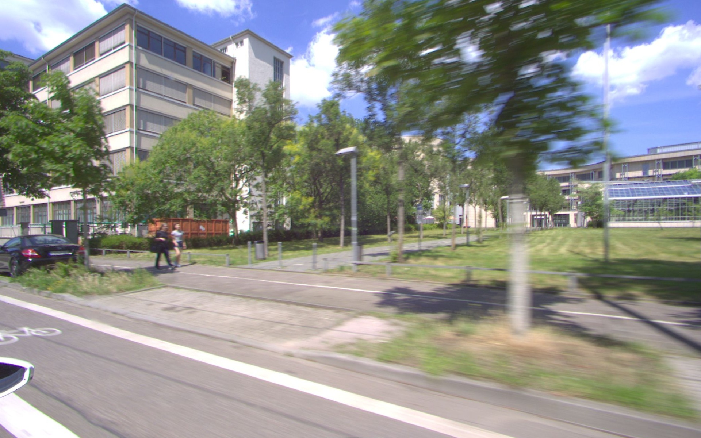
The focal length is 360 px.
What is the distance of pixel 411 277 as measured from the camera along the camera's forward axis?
9376mm

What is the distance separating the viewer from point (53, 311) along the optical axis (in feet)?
22.6

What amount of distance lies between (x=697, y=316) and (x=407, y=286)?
5143mm

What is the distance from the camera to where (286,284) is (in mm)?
9277

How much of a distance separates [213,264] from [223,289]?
5.13 meters

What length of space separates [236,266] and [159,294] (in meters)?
4.34

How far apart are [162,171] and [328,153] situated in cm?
911

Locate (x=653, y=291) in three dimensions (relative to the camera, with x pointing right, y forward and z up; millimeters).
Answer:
(5988, 7101, -1249)

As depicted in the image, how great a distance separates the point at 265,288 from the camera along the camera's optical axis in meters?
8.76

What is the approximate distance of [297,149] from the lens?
20310 mm

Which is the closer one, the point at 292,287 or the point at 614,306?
the point at 614,306

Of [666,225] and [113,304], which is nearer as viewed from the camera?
[113,304]

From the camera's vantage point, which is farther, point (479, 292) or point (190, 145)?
point (190, 145)

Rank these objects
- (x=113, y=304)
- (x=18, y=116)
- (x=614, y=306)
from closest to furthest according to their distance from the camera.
1. (x=614, y=306)
2. (x=113, y=304)
3. (x=18, y=116)

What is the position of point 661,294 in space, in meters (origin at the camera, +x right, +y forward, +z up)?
(5.98, 6.91, -1.28)

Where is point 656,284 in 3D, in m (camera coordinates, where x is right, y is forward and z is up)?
(6.53, 7.66, -1.21)

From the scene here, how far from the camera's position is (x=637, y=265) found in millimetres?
11590

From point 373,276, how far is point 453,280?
2133 millimetres

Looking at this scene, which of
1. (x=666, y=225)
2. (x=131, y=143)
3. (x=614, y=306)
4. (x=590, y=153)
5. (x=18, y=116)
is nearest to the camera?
(x=590, y=153)

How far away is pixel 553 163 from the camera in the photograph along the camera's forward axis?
4.48m

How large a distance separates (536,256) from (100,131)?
15692 mm

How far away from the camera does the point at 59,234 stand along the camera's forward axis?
19.8 metres

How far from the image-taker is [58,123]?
984 cm
